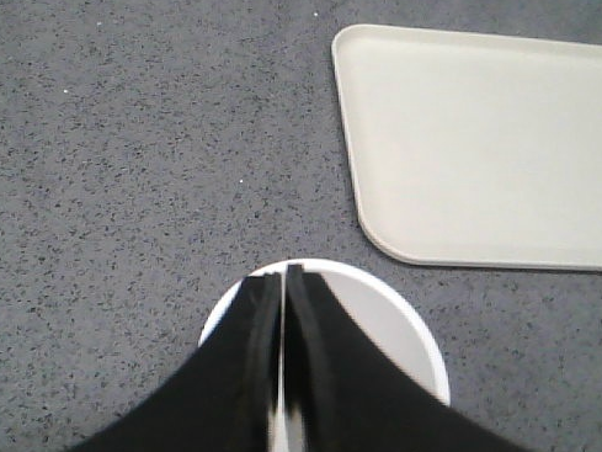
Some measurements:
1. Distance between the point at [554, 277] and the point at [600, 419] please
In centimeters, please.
~8.4 centimeters
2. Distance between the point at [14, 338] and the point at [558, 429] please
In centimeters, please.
~28.0 centimeters
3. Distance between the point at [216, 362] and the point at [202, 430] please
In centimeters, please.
~1.8 centimeters
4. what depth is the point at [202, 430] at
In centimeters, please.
~6.8 centimeters
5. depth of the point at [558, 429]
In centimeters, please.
~32.8 centimeters
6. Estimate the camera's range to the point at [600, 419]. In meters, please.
~0.336 meters
